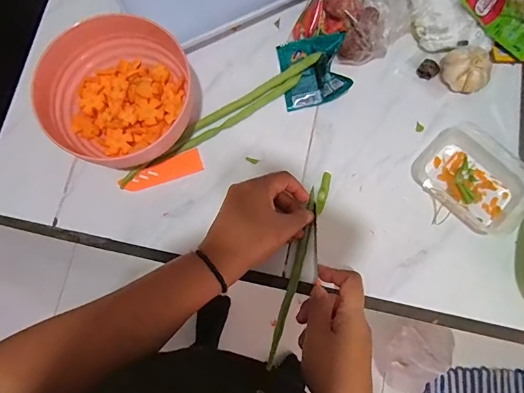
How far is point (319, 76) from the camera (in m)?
0.43
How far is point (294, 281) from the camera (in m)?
0.41
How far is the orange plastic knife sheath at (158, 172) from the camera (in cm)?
44.1
